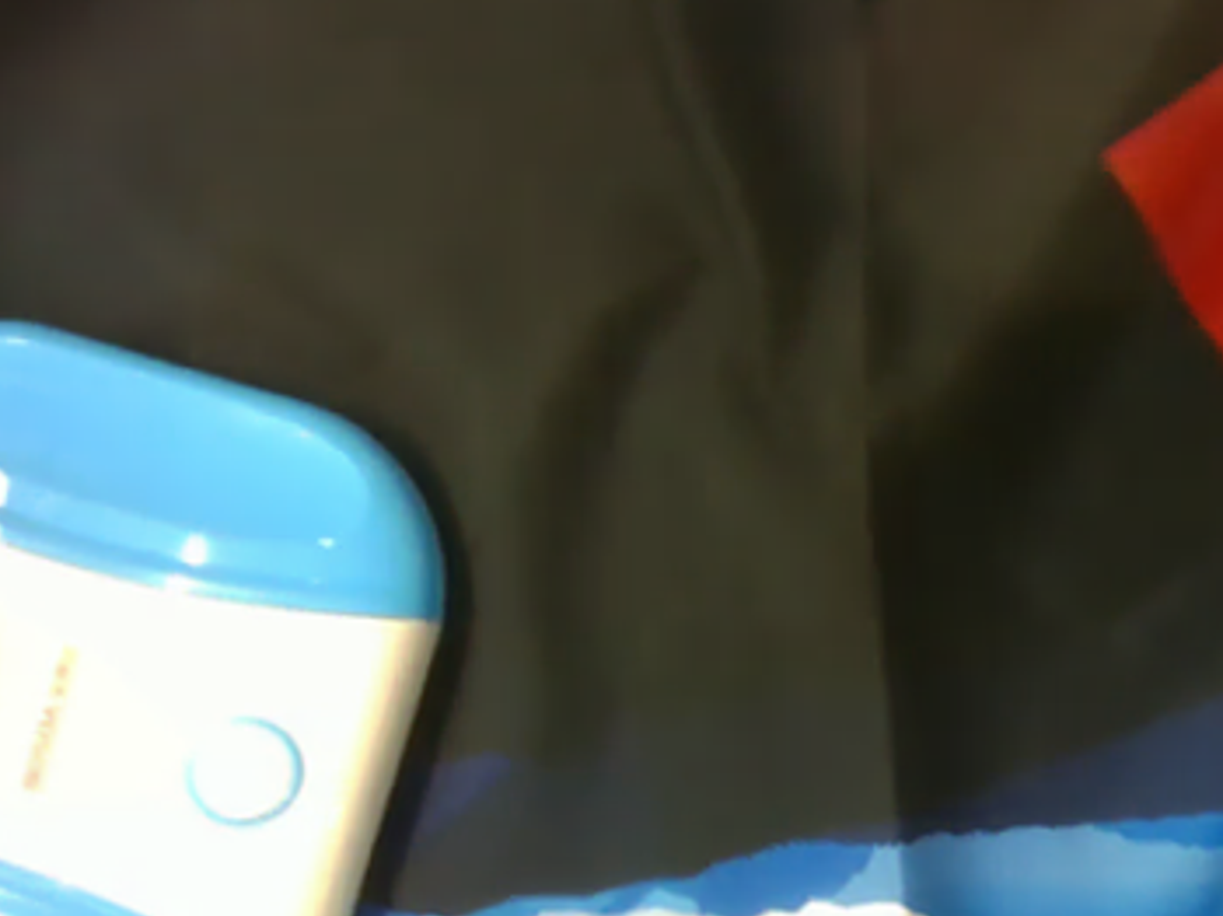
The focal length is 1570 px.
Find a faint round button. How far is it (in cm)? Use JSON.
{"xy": [246, 767], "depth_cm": 37.0}
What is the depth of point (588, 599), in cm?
39.8
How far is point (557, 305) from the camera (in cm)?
40.2
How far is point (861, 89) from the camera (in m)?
0.404
